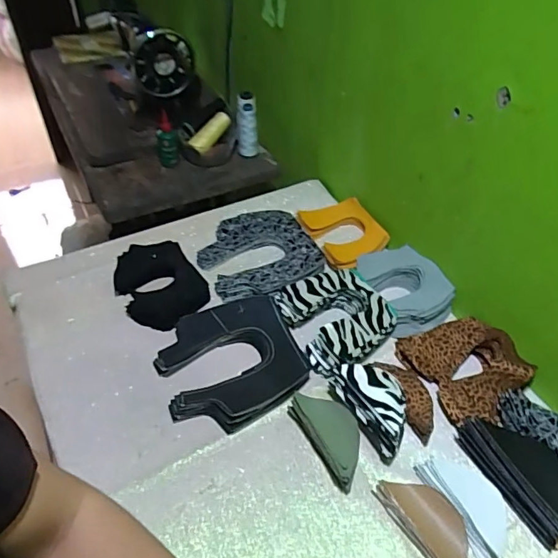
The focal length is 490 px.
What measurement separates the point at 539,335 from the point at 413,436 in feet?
0.719

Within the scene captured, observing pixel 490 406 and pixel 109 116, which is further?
pixel 109 116

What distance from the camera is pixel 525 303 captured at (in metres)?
0.655

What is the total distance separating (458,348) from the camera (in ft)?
2.283

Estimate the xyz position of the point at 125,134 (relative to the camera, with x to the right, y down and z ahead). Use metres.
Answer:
(-0.328, -0.308, 1.037)

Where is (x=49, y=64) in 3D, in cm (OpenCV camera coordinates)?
(-57.6, -54.0, 121.9)

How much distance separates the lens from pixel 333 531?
54.8 cm

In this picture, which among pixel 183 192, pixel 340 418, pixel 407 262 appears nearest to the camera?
pixel 340 418

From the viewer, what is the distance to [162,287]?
0.784 m

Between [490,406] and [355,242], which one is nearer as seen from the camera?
[490,406]

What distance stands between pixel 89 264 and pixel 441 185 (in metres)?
0.566

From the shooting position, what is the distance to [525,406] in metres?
0.625

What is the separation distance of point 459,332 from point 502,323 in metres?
0.059

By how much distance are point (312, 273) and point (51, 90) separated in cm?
85.0

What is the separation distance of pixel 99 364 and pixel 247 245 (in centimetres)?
31.0

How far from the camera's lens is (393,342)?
727 mm

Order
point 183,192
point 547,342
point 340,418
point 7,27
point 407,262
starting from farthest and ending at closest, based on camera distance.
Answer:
point 7,27 → point 183,192 → point 407,262 → point 547,342 → point 340,418

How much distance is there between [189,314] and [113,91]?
0.725m

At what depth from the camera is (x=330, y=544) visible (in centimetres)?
54.0

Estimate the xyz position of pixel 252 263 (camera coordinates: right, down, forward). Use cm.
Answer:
(-4.6, -2.6, 83.2)

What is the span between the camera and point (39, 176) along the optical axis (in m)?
2.355

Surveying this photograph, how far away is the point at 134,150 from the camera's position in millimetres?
1035

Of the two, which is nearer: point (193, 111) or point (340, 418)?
point (340, 418)
